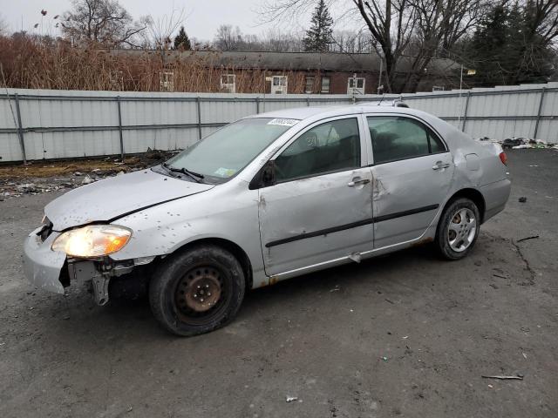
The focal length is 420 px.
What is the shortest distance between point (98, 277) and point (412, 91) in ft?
87.8

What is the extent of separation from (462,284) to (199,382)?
8.66 ft

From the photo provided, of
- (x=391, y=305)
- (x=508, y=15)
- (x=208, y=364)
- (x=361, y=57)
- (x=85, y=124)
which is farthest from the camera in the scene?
(x=361, y=57)

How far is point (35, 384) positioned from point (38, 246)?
919mm

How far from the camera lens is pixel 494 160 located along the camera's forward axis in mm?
4602

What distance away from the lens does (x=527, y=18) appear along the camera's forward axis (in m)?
27.3

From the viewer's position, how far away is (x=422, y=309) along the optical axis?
11.4ft

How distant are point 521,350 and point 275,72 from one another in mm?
18004

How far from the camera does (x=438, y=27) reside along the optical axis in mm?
23172

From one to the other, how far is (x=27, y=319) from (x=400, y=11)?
25.6m

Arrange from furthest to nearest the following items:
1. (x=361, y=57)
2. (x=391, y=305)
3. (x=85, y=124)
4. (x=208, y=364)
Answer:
(x=361, y=57)
(x=85, y=124)
(x=391, y=305)
(x=208, y=364)

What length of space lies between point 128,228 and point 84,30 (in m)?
13.4

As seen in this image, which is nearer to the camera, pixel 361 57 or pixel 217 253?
pixel 217 253

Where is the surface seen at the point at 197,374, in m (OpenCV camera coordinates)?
(-0.52, 1.06, 2.68)

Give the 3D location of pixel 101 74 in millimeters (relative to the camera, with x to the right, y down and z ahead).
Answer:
(-5254, -3989, 12398)

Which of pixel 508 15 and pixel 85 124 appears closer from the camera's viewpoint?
pixel 85 124

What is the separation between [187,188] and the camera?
317cm

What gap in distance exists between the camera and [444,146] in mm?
4273

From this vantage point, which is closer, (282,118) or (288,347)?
(288,347)

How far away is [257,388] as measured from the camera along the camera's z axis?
2.53 metres

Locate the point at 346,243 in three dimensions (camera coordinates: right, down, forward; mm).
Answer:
(588, 300, 3643)

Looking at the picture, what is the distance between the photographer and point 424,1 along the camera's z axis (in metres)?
22.9

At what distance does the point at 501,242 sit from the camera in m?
5.14
